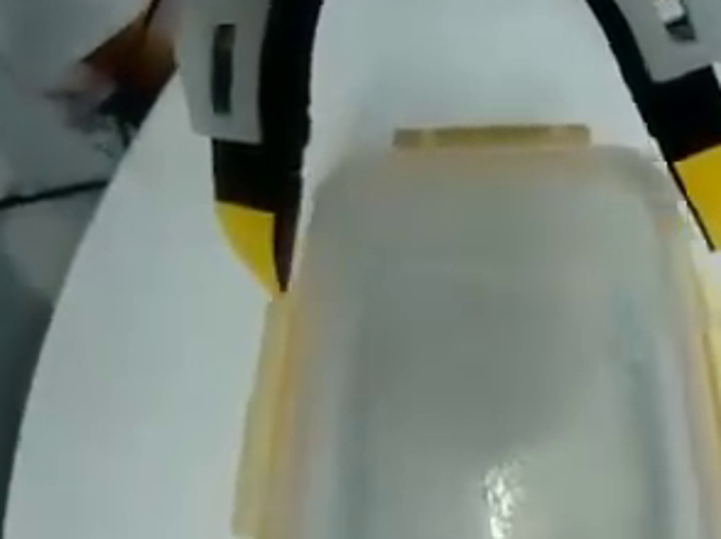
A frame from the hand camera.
Can you tell how far the spot at 403,341 is from the camera in cm? Return JSON. -> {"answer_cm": 18.6}
Could you estimate how far the spot at 241,344 is from the camera in cm? Return JSON. -> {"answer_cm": 22.2}
Say the depth of the spot at 126,425. Report lengths in cm. Return JSON. -> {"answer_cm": 21.5}
